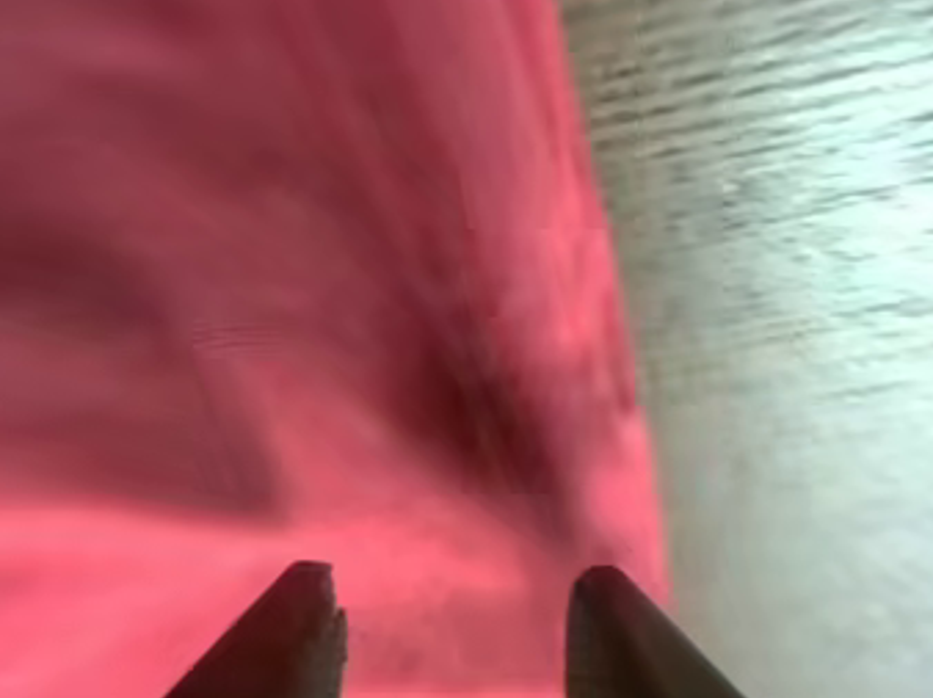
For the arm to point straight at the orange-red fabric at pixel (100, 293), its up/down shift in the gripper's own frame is 36 mm up.
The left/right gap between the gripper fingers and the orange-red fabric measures 32 mm to the left.
